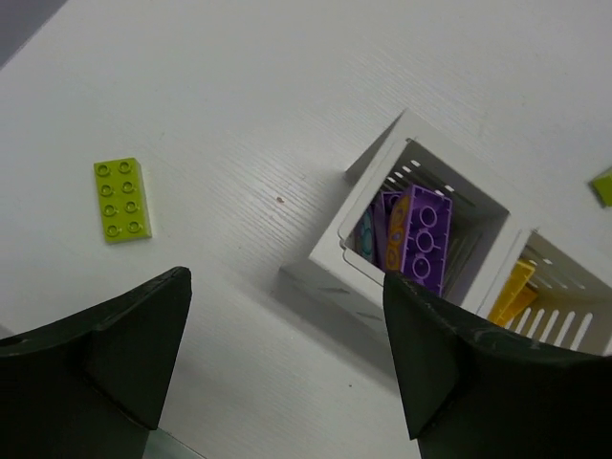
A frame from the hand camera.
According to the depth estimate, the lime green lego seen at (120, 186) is 294 mm from the camera.
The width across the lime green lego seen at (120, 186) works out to 34 mm.
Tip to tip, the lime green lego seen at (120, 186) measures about 65 mm.
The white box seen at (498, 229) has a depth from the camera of 217 mm.
